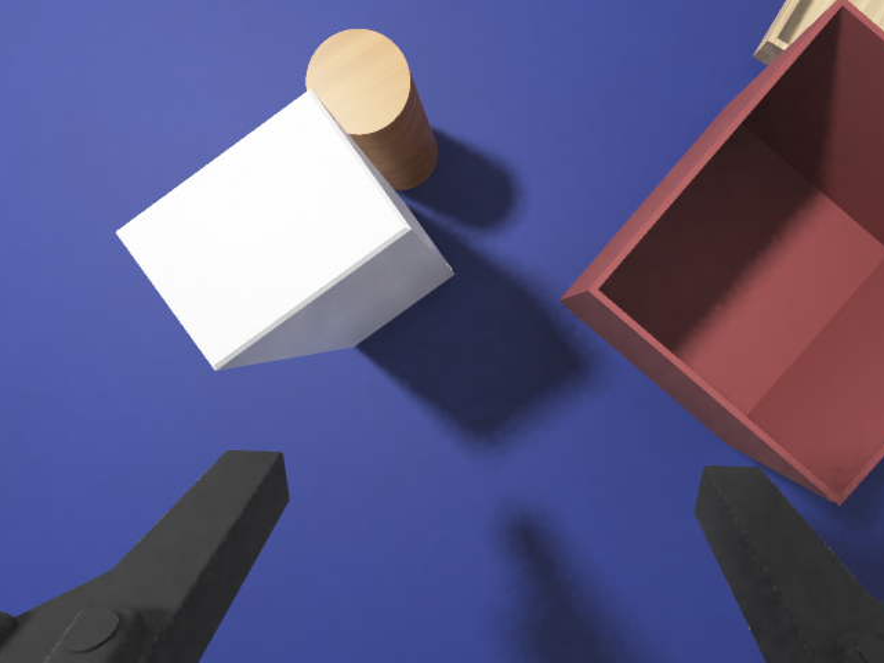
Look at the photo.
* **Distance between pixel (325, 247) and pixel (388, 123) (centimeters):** 4.9
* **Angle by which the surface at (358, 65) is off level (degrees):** 0
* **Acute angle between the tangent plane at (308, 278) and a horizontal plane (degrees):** 0
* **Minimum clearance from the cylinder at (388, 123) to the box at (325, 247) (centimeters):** 0.4
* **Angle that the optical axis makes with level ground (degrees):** 83
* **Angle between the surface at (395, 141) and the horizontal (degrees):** 90
